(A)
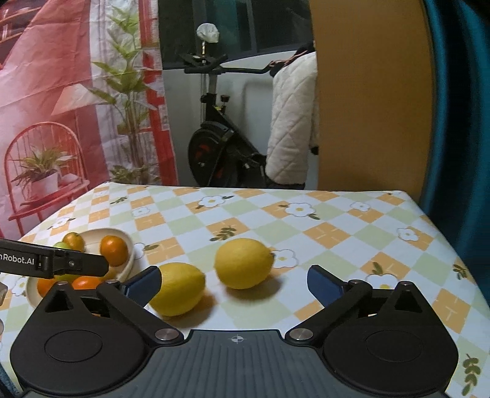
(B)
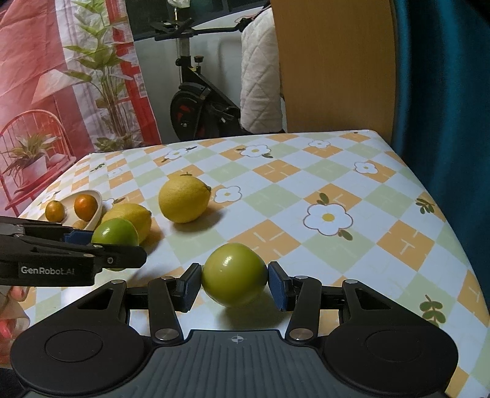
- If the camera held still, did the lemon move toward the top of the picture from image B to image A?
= no
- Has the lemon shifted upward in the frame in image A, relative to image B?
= no
